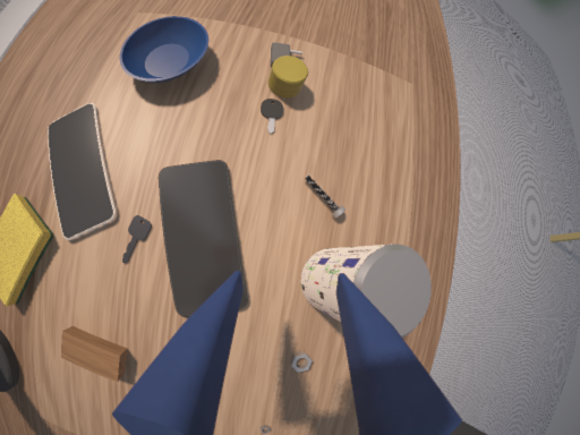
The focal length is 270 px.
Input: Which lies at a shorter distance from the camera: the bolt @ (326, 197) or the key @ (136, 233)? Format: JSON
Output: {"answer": "key"}
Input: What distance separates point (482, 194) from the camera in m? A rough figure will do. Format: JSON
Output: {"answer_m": 1.48}
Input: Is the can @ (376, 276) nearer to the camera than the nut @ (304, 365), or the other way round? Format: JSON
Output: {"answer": "can"}
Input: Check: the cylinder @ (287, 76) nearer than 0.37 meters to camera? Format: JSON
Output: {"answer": true}
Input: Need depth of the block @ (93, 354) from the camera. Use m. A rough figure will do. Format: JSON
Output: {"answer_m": 0.19}
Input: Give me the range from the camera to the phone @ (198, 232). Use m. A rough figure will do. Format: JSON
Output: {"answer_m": 0.24}
